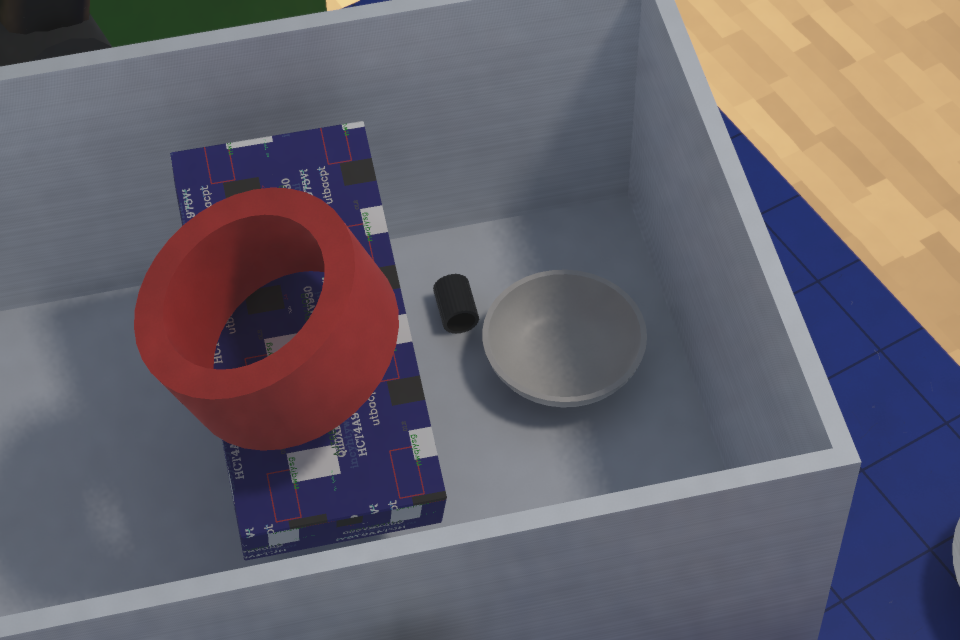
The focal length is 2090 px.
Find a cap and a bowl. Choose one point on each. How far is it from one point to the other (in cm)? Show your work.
Cap: at (456, 303), depth ≈ 107.3 cm
Bowl: at (564, 337), depth ≈ 107.8 cm
Gap in the image plane ≈ 5.8 cm
Depth gap = 107.8 − 107.3 = 0.5 cm
Total distance = √(gap in the image plane² + depth gap²) = √(5.8² + 0.5²) = 5.8 cm
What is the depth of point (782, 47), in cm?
224.5
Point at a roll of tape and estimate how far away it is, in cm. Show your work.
Location: (229, 274)
Edges: (180, 229), (358, 407)
Size in pixels = √((358 − 180)² + (407 − 229)²) = 252 px
Actual size ≈ 11.4 cm
Depth = focal length × actual size / size in pixels = 2090 × 11.4 / 252 = 94.5 cm
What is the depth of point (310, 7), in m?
1.745
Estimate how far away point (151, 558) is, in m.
1.006
